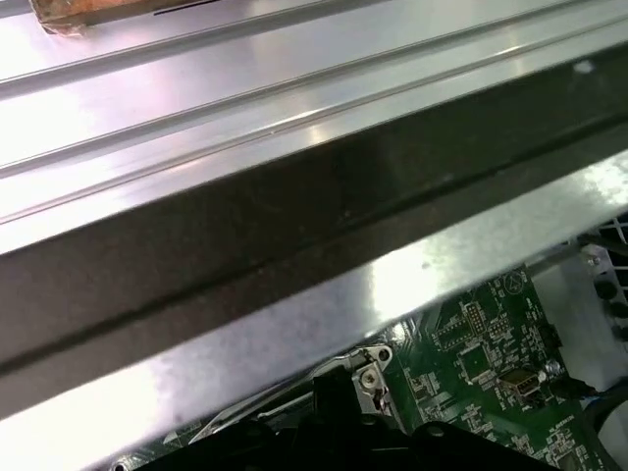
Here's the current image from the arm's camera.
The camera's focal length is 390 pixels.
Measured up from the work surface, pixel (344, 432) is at 9.1 cm.
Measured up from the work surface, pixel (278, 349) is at 16.6 cm.
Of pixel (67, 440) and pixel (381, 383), pixel (381, 383) is lower.
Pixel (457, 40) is 0.0 cm above the work surface.
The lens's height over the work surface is 20.0 cm.
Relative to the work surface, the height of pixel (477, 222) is 16.5 cm.
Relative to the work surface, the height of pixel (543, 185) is 16.5 cm.
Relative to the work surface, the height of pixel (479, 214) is 16.5 cm.
